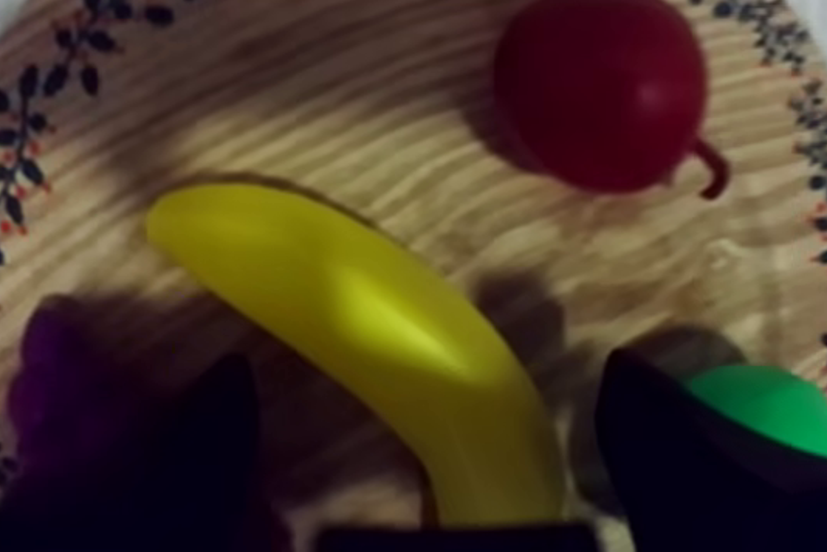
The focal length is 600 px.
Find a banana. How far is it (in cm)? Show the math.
Position in the image: (364, 327)
Edges: (339, 382), (439, 276)
Span in pixels = sqrt((439 - 339)^2 + (382 - 276)^2) = 146 px
Physical span: about 3.1 cm
Distance = focal length * physical span / span in pixels = 600 * 3.1 / 146 = 12.7 cm
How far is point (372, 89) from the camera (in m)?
0.143
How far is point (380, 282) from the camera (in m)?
0.119
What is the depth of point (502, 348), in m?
0.127
